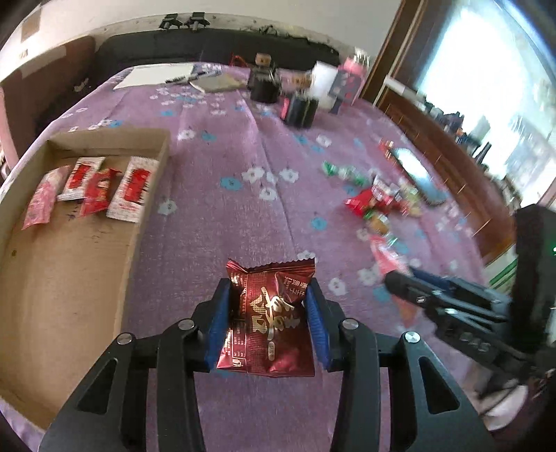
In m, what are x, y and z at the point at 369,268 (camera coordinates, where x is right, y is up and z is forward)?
(0.109, -0.043, 0.209)

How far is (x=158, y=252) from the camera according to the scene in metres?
0.16

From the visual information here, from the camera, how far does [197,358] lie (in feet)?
0.21

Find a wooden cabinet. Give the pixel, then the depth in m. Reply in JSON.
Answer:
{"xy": [434, 146], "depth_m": 0.787}

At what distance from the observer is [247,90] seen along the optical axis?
1.374 ft

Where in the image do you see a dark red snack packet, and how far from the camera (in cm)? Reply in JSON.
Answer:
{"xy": [269, 313], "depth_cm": 10.7}

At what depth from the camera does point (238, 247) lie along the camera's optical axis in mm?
187

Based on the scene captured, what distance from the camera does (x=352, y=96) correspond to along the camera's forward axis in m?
0.39

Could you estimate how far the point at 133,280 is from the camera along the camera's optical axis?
0.14m

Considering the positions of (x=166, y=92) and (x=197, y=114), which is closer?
(x=197, y=114)

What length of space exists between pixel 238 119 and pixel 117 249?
26.7 cm

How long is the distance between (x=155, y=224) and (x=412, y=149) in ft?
1.99

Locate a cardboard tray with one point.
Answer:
[70,278]

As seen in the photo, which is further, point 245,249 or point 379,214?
point 379,214

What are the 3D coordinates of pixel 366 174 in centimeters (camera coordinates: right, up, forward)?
(16.1, 8.9, 31.8)

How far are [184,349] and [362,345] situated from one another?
65 millimetres

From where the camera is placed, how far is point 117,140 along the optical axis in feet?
0.64

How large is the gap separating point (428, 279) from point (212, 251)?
0.20 meters

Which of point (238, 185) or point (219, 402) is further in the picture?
point (238, 185)

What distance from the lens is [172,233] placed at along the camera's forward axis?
0.18 metres
